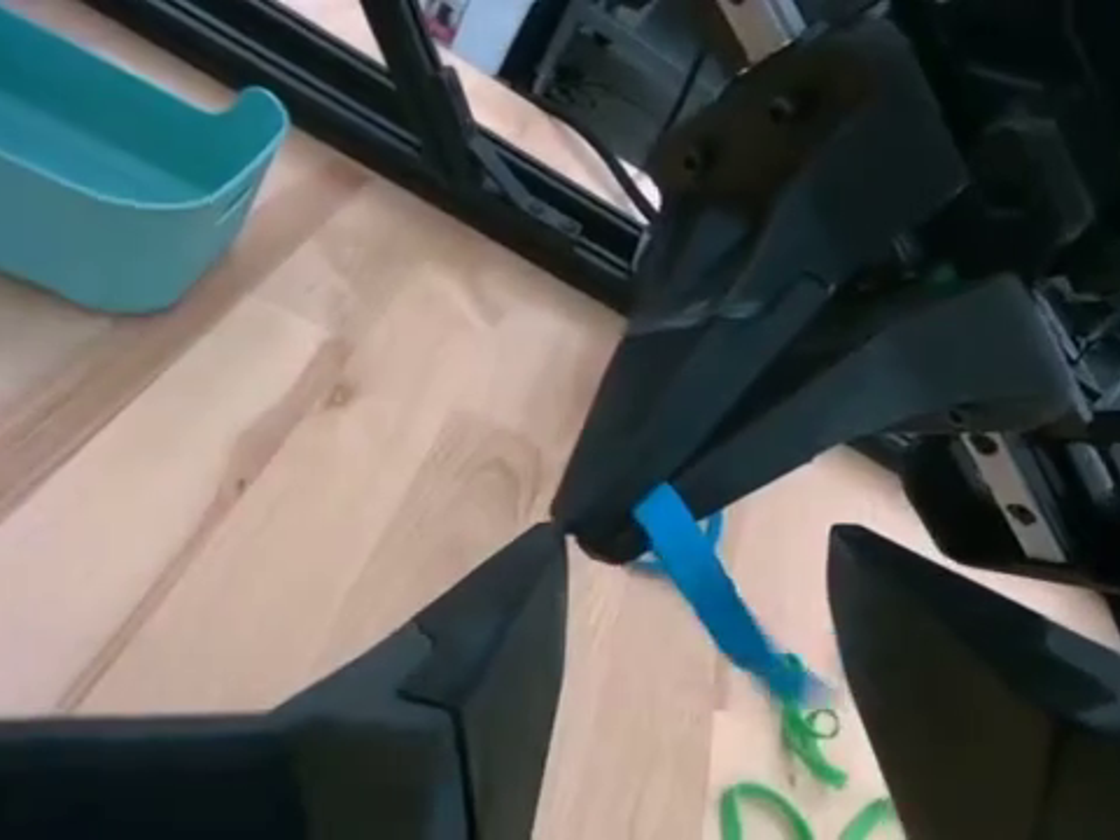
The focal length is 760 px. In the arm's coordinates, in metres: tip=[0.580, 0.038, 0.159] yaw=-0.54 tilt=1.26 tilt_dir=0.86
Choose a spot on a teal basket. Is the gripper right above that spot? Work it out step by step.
Teal basket: at (10, 162)
Spot straight below the gripper: (698, 552)
Offset right in the picture ≈ -0.165 m
Offset up in the picture ≈ 0.140 m
Picture right, in the arm's axes = (cos(yaw), sin(yaw)) = (cos(-0.54), sin(-0.54)) = (0.858, -0.514)
Picture up, in the arm's axes = (-sin(yaw), cos(yaw)) = (0.514, 0.858)
Move = offset right × picture right + offset up × picture up = -0.165 × (0.858, -0.514) + 0.140 × (0.514, 0.858) = (-0.070, 0.205) m
New position = tip + move = (0.580, 0.038) + (-0.070, 0.205) = (0.510, 0.243) m
Length of the move = √((-0.070)² + 0.205²) = 0.217 m
Lined up (within 0.02 m)? 0.217 ≥ 0.02, so no
